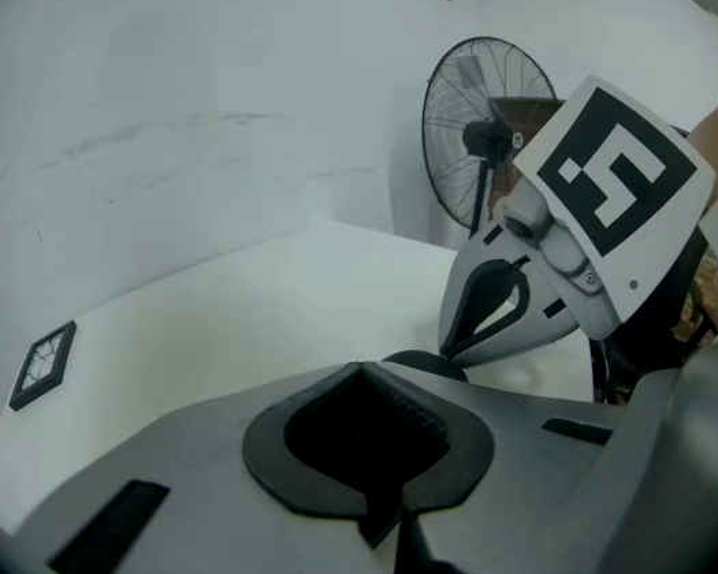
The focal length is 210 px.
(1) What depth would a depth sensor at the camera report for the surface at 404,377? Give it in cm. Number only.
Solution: 9.4
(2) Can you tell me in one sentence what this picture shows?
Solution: A wrist-level view over a white table shows a grey gripper up close, another gripper with a black-and-white square marker on the right, a small dark-framed object on the left, and a fan in the background.
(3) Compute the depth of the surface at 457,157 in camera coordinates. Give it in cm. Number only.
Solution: 68.2
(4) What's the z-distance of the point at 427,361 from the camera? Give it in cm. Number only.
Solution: 14.5
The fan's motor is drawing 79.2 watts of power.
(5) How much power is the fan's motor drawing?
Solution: The fan's motor is drawing 79.2 watts.
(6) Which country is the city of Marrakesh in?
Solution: Marrakesh is in Morocco.
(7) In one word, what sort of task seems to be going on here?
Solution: Manipulation
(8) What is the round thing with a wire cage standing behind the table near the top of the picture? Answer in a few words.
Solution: An electric fan
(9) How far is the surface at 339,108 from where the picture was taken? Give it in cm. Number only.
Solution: 45.3
